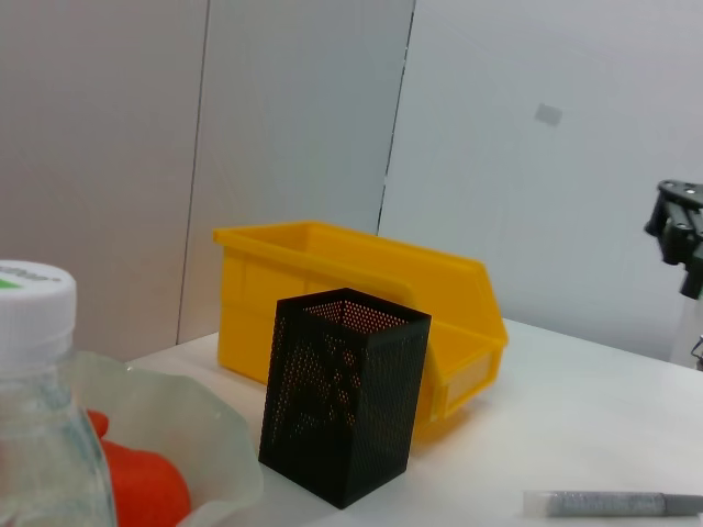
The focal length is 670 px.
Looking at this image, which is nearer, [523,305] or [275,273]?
[275,273]

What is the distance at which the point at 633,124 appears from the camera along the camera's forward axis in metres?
0.79

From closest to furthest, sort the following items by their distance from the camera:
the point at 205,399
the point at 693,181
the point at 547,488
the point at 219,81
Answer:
1. the point at 205,399
2. the point at 547,488
3. the point at 219,81
4. the point at 693,181

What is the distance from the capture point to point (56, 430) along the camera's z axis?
0.17 meters

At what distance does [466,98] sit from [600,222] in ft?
0.75

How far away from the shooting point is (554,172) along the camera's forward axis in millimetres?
831

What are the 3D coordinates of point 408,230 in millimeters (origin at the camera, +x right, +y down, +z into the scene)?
(88, -50, 917)

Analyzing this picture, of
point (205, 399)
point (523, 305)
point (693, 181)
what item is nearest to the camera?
point (205, 399)

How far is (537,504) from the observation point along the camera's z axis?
1.380 ft

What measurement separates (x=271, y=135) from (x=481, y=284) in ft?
0.84

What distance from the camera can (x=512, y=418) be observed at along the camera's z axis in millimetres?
555

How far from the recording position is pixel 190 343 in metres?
0.62

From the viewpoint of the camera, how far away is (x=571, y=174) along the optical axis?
823mm

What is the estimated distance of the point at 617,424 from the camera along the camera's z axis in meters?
0.58

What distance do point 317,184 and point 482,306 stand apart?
0.28 m

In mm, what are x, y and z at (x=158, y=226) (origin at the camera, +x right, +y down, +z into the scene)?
(-152, -33, 552)

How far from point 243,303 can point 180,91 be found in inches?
6.99

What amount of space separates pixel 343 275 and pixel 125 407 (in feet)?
0.56

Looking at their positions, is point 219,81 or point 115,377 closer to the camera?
point 115,377

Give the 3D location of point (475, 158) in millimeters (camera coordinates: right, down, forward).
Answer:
(170, -140, 868)

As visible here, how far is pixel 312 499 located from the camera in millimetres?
401

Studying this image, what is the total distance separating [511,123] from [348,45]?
0.769 feet

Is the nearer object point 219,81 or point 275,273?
point 275,273
